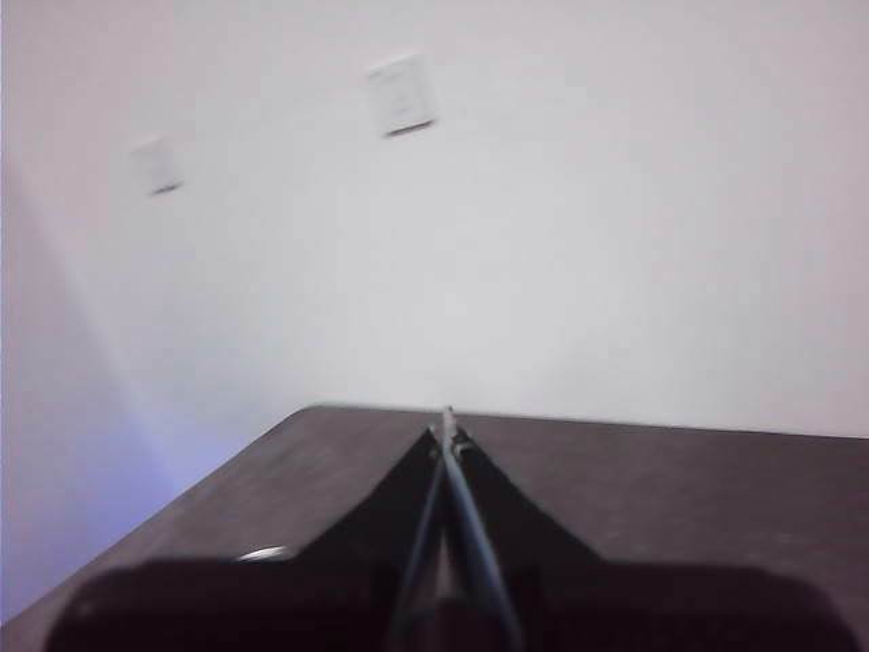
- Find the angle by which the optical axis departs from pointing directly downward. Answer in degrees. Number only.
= 72
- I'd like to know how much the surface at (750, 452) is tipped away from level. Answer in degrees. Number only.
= 0
